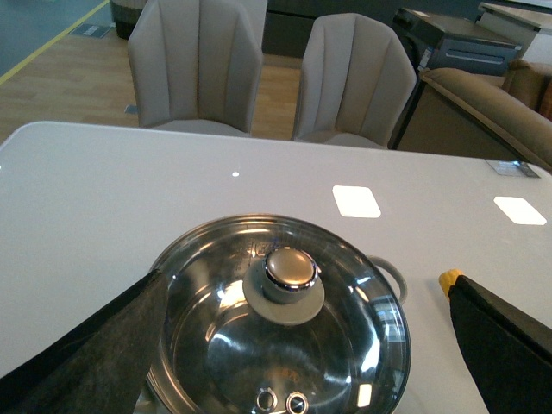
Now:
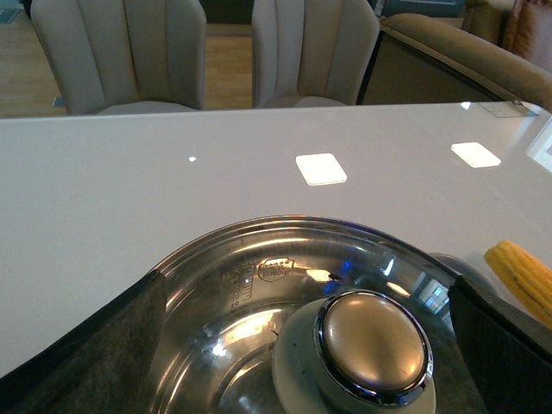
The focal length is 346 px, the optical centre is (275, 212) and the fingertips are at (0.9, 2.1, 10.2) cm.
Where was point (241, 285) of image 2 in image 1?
[243, 256]
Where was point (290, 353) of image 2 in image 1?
[253, 274]
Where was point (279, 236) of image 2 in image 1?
[272, 228]
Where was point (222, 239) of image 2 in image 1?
[235, 222]
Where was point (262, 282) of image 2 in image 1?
[257, 255]
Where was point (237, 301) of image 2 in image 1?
[240, 266]
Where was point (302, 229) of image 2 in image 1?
[289, 226]
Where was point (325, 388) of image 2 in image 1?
[265, 287]
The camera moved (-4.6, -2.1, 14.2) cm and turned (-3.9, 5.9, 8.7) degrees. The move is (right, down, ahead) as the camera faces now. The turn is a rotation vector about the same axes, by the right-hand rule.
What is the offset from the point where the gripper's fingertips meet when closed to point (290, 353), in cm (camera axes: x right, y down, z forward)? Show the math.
Match in image 1: (253, 274)
Lens distortion: small
Without the rotation = (253, 274) rotated by (3.9, -5.9, -8.7) degrees = (225, 256)
Disparity in y = 256 - 353 = -97 px
Pixels from centre = 256 - 212 = 44 px
Depth = (focal length * move down - pixels from centre * move ahead) / disparity = (346 * (-2.1) - 44 * 14.2) / (-97) = (-726.6 - 624.8) / (-97) = -1351.4 / (-97) = 13.9 cm
Right of the camera = (x - centre x) * depth / focal length = (290 - 275) * 13.9 / 346 = 0.6 cm
Down from the camera = (y - centre y) * depth / focal length = (353 - 212) * 13.9 / 346 = 5.7 cm
From the fingertips = (right, down, depth) - fingertips = (0.6, 5.7, 13.9) - (0.9, 2.1, 10.2) = (-0.3, 3.6, 3.7) cm
Would the fingertips close on that exact spot? no
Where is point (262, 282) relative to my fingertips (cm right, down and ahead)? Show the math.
Match in image 1: (257, 255)
Lens distortion: small
Without the rotation = (257, 255) rotated by (3.9, -5.9, -8.7) degrees = (226, 237)
Disparity in y = 237 - 282 = -45 px
Pixels from centre = 237 - 212 = 25 px
Depth = (focal length * move down - pixels from centre * move ahead) / disparity = (346 * (-2.1) - 25 * 14.2) / (-45) = (-726.6 - 355) / (-45) = -1081.6 / (-45) = 24.0 cm
Right of the camera = (x - centre x) * depth / focal length = (262 - 275) * 24.0 / 346 = -0.9 cm
Down from the camera = (y - centre y) * depth / focal length = (282 - 212) * 24.0 / 346 = 4.9 cm
From the fingertips = (right, down, depth) - fingertips = (-0.9, 4.9, 24.0) - (0.9, 2.1, 10.2) = (-1.8, 2.8, 13.8) cm
Would the fingertips close on that exact spot? no
